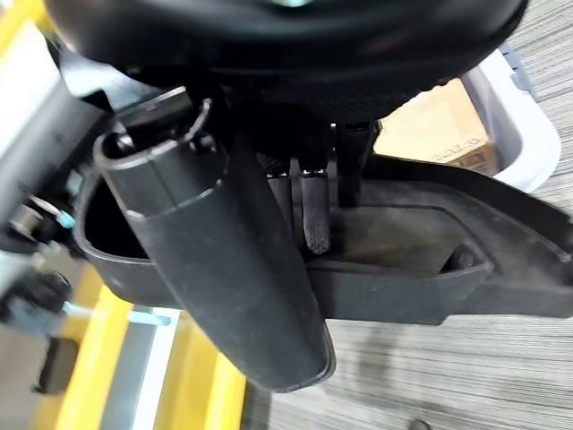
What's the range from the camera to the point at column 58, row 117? Around 150 mm.
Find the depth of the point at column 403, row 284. Somewhere near 95 mm.
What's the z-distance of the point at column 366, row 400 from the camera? It's 708 mm away.
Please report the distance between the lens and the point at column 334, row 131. I'd estimate 98 mm.
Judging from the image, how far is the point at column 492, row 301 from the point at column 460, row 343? Best guess: 641 mm.
